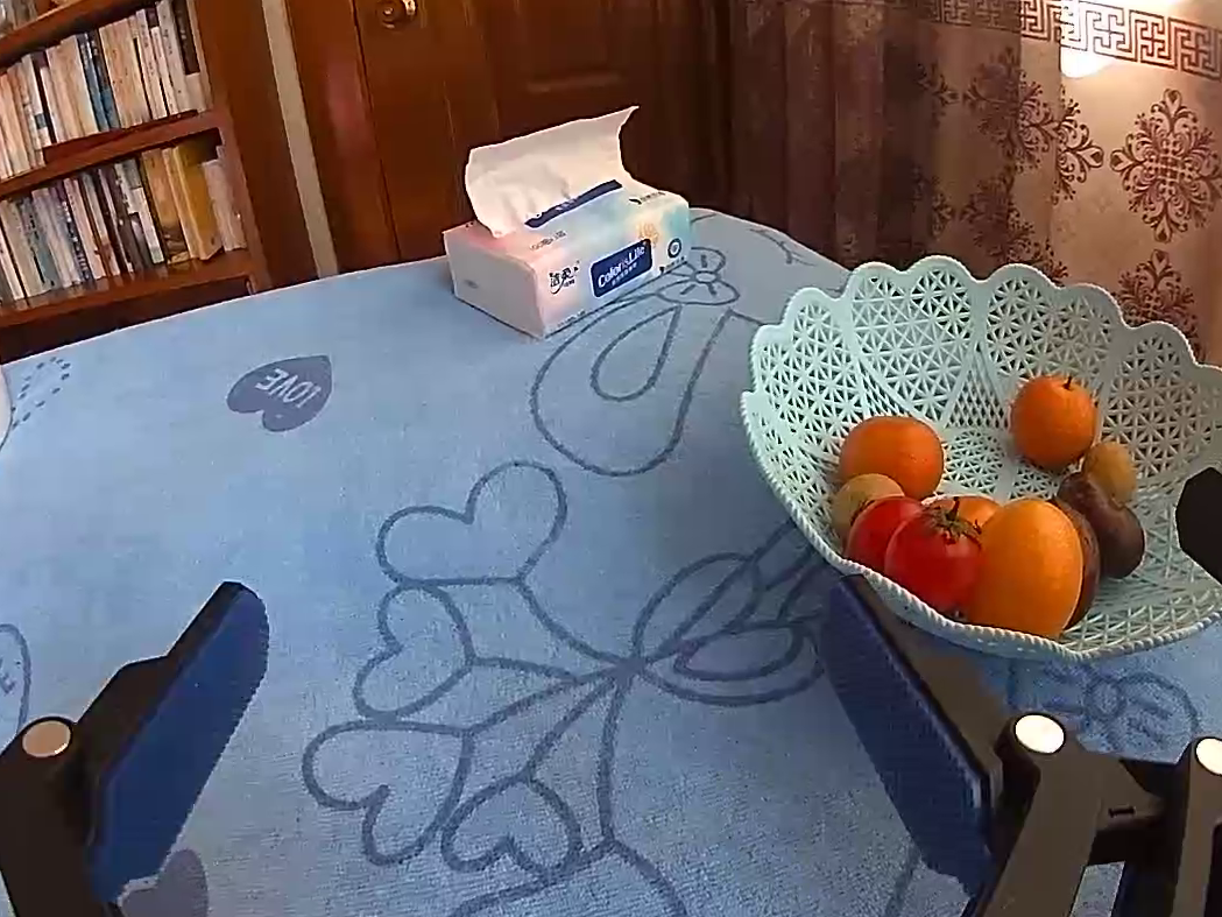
Question: Before I do anything, I need to know how wide the tissue pack at pixel column 604, row 233 is.
Answer: About 5.1in.

Question: Range to the tissue pack at pixel column 604, row 233?
Answer: About 15.8in.

Question: How far does the tissue pack at pixel column 604, row 233 sit from the small red tomato at pixel column 933, row 554?
Answer: About 11.0in.

